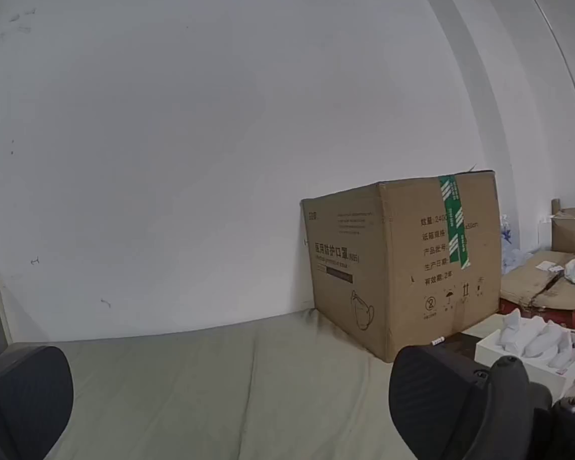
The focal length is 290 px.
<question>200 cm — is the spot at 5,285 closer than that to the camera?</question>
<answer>yep</answer>
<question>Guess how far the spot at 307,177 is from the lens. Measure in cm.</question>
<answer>roughly 130.3 cm</answer>
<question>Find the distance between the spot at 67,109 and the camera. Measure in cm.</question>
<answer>roughly 95.8 cm</answer>
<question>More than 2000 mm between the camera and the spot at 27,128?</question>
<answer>nope</answer>
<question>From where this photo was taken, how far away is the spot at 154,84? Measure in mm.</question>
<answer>roughly 1087 mm</answer>
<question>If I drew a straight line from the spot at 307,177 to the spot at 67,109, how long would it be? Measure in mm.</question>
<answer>roughly 1184 mm</answer>
